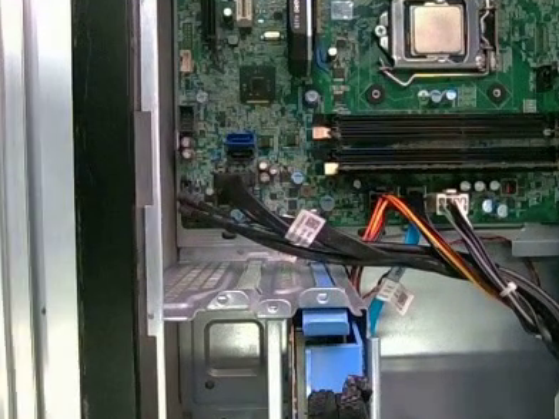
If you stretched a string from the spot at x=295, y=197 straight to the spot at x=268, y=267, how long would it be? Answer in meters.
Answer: 0.055 m
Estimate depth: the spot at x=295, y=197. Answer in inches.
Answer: 13.4 in
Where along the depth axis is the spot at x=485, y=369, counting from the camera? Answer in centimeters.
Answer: 36.3 cm
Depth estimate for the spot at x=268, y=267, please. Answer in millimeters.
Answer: 303 mm
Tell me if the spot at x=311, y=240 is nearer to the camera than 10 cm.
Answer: no
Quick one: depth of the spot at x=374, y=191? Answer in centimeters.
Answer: 33.6 cm
